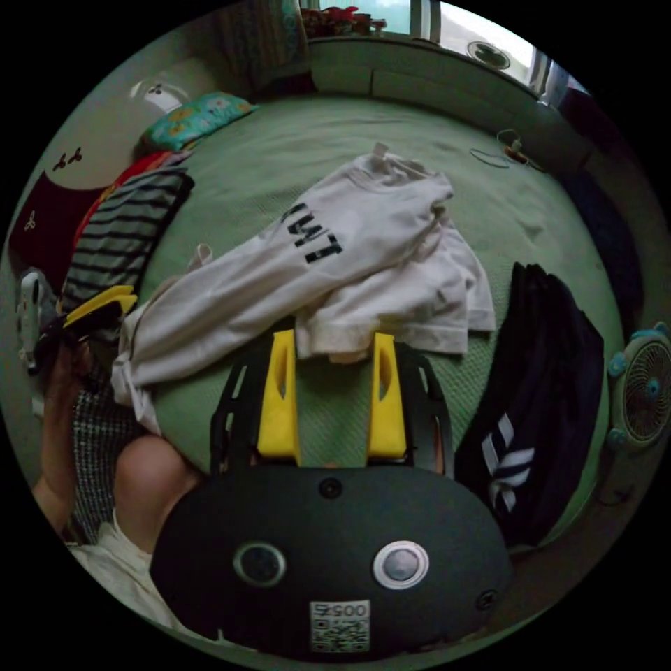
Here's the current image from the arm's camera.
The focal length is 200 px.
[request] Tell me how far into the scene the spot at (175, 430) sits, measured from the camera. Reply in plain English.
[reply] Somewhere near 24.0 centimeters.
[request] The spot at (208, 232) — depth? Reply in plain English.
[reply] 31.0 centimeters, roughly.
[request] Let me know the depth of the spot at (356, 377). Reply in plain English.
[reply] Close to 23.5 centimeters.
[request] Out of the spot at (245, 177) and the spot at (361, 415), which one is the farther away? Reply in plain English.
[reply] The spot at (245, 177) is further.
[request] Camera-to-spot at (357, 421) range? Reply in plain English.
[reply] Maybe 22.3 centimeters.
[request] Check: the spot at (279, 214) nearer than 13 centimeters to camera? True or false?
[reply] false
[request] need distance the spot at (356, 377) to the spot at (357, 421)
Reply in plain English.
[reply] Approximately 5.3 centimeters.
